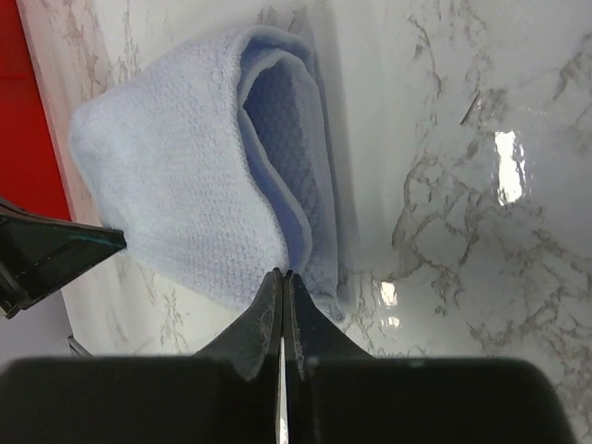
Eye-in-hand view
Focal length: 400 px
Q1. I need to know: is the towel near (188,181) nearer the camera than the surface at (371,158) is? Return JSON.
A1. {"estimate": false}

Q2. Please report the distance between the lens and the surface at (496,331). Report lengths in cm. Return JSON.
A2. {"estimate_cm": 11.9}

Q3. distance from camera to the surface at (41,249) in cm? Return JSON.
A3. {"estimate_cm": 29.3}

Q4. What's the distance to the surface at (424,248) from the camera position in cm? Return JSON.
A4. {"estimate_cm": 13.1}

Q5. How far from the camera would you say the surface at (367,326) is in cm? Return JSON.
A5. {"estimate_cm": 15.8}

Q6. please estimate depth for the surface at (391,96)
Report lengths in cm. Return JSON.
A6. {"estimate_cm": 12.7}

